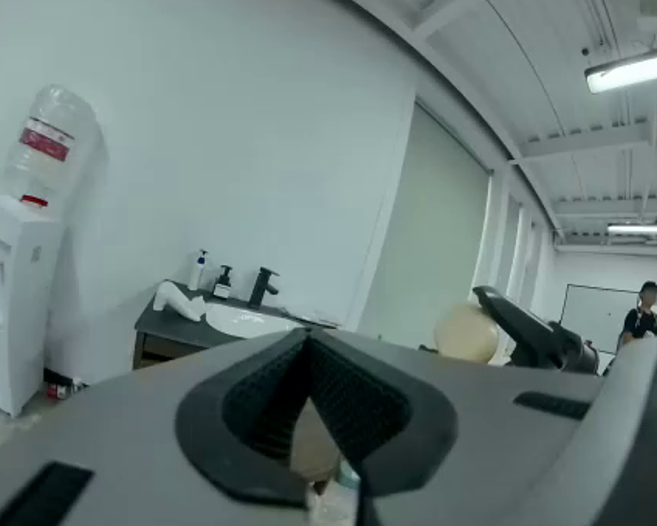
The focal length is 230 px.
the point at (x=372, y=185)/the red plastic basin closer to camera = not found
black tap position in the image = (x=265, y=286)
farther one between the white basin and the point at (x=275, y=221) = point at (x=275, y=221)
